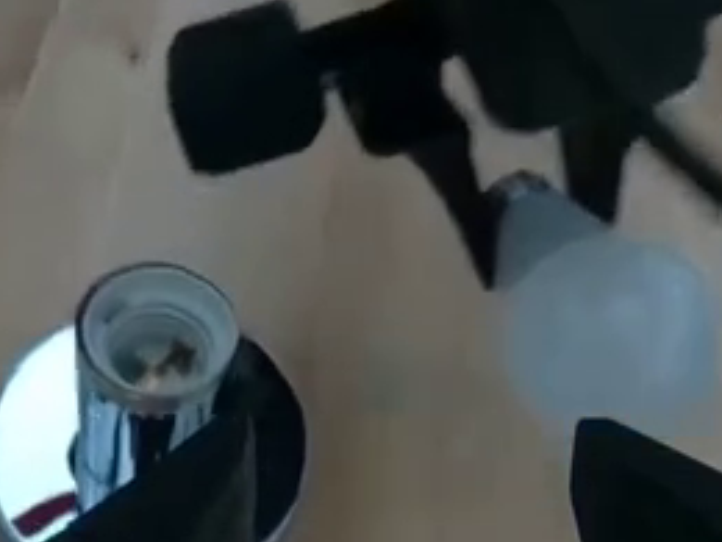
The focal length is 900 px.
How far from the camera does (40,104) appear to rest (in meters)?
0.360

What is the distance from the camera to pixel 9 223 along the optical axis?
321mm

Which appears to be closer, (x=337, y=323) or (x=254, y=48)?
(x=254, y=48)

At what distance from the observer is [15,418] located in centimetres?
26.5

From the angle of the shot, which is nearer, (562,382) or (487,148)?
(562,382)

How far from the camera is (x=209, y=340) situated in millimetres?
220

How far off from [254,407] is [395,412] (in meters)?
0.052

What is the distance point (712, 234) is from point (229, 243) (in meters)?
0.214

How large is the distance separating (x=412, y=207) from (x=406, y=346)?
68 millimetres

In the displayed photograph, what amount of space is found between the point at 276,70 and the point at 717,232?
0.257 metres

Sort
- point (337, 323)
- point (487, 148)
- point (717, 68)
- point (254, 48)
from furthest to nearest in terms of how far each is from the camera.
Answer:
point (717, 68)
point (487, 148)
point (337, 323)
point (254, 48)

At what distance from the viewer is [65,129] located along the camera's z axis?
355 mm

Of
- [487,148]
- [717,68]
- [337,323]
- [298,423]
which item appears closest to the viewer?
[298,423]

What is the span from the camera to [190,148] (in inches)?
8.90

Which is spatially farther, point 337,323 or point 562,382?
point 337,323

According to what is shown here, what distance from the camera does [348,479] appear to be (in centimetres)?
29.0

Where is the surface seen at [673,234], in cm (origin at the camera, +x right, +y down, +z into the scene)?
(13.5, -1.5, 39.6)

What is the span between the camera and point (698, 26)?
18.8 centimetres

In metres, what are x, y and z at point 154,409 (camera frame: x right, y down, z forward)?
(-0.049, 0.033, 0.212)

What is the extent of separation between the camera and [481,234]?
0.277 meters

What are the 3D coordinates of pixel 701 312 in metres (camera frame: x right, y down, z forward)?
(0.089, 0.011, 0.240)

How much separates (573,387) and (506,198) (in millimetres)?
66

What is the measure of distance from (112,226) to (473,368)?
0.467 feet
